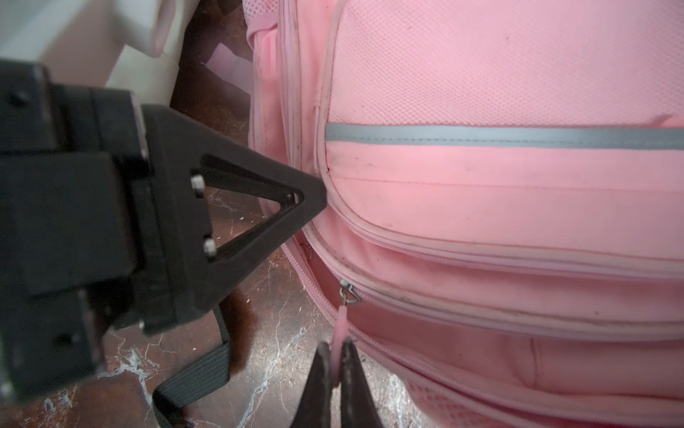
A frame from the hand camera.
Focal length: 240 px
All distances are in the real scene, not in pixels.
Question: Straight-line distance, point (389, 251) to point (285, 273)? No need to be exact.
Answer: 100 mm

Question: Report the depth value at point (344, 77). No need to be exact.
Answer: 134 mm

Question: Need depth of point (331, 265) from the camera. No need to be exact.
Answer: 126 mm

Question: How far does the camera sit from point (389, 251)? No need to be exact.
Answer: 122 mm

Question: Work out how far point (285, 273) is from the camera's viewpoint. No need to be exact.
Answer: 192 mm

